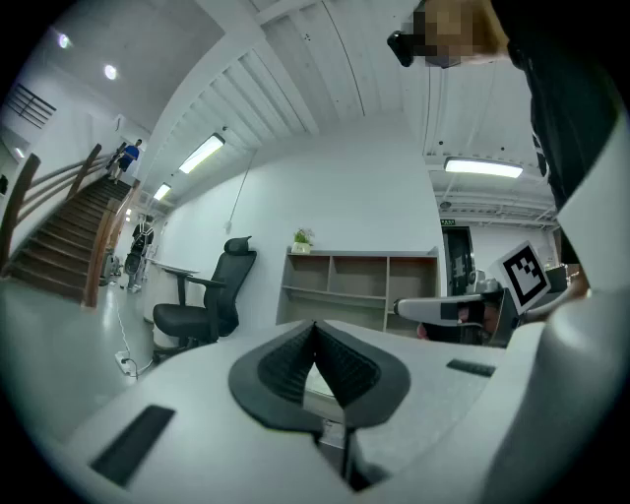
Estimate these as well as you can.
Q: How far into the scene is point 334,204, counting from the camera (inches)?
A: 44.0 in
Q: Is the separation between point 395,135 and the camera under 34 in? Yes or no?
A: No
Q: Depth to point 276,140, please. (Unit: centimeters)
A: 183.9 cm
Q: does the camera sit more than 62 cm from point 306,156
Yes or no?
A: Yes
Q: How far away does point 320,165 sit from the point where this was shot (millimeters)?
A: 1318 mm
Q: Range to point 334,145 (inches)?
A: 53.1 in
